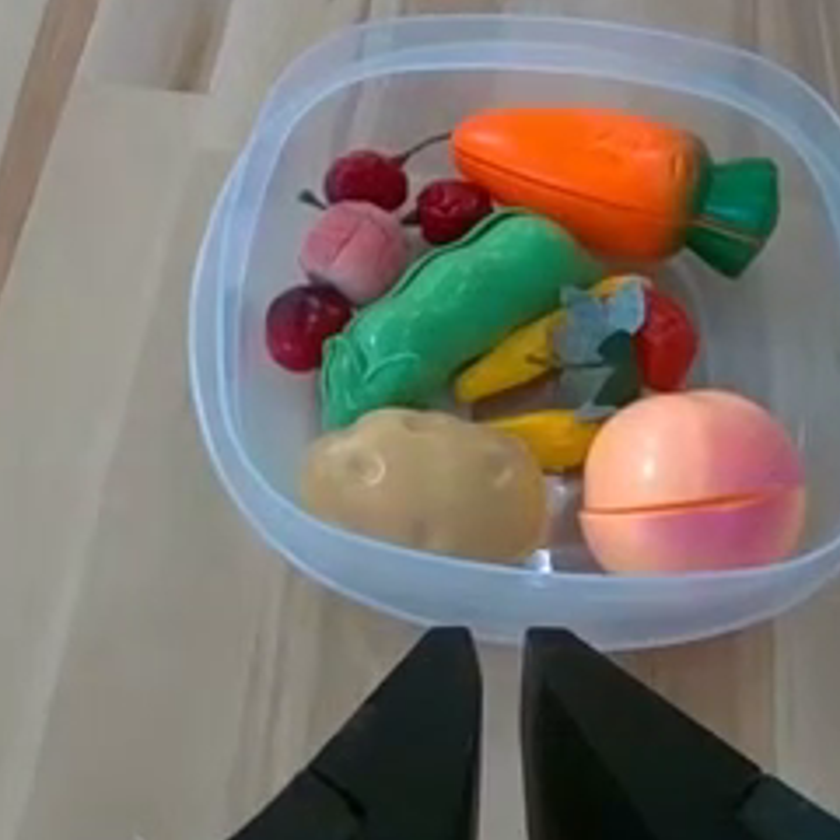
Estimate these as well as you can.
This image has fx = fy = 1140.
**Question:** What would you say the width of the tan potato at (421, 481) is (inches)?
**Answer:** It measures about 1.3 inches.

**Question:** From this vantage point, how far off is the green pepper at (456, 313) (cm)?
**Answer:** Its depth is about 29.3 centimetres.

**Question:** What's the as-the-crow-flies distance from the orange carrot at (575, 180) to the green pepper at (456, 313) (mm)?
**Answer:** 52 millimetres

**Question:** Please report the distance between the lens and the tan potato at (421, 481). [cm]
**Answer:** 27.1 centimetres.

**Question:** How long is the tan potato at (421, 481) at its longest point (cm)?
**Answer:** Probably 6.1 centimetres.

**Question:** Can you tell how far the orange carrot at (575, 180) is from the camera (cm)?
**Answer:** That's 30.6 centimetres.

